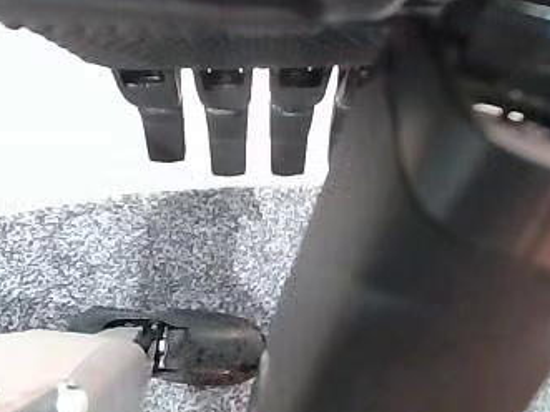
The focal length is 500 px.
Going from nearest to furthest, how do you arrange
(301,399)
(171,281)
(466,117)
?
(466,117), (301,399), (171,281)

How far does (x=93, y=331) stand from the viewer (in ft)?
1.439

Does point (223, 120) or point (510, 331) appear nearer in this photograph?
point (510, 331)

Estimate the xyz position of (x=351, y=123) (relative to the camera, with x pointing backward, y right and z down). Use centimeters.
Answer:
(-7.1, 1.1, -1.2)

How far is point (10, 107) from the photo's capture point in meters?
0.483

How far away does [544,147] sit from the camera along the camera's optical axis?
0.178 ft

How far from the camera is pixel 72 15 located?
0.210ft

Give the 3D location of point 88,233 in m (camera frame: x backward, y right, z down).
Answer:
(-0.480, -0.177, 0.026)

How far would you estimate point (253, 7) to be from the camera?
0.060 m

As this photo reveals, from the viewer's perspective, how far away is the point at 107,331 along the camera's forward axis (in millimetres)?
414

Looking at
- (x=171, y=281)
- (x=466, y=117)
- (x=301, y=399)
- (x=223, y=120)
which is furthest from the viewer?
(x=171, y=281)

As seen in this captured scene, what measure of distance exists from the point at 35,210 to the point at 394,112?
47.8 cm

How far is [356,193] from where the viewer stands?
0.217 feet

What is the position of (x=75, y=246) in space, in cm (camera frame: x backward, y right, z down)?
(-47.6, -18.8, 3.8)

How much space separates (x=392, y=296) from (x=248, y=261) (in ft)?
1.475

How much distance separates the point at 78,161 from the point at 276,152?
35.3cm

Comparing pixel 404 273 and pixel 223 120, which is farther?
pixel 223 120

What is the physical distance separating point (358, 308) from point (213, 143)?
0.129 meters

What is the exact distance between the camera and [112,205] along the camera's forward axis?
19.23 inches

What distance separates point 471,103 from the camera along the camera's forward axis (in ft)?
0.189

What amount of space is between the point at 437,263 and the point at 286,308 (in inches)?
1.31
